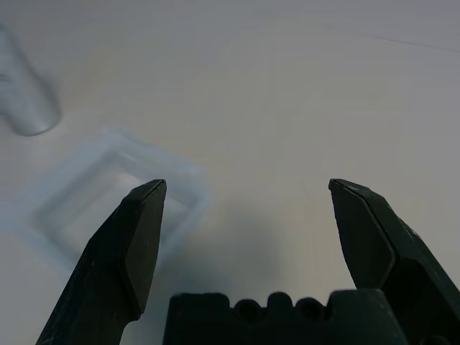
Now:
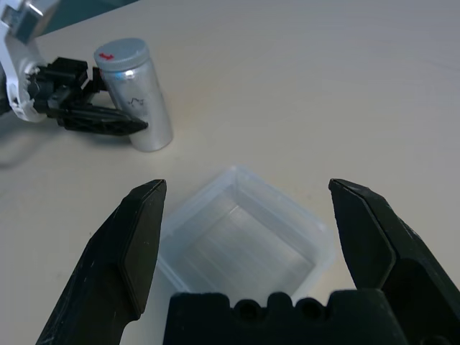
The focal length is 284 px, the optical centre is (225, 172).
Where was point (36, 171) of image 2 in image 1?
out of view
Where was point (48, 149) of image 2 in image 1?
out of view
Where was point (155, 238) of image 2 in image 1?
on the gripper
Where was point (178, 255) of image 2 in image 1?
[62, 229]
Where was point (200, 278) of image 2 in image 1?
hidden
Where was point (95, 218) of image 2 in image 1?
out of view
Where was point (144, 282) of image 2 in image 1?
on the gripper
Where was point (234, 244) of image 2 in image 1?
hidden
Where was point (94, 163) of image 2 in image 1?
out of view
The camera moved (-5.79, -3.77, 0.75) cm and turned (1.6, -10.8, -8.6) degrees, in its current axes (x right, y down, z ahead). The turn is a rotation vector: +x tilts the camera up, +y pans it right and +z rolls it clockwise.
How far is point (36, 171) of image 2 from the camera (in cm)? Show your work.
Same point in image 1: out of view, so can't triangulate
Estimated depth ≈ 36.7 cm
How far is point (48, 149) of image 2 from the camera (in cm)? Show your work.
Same point in image 1: out of view, so can't triangulate
Estimated depth ≈ 39.4 cm
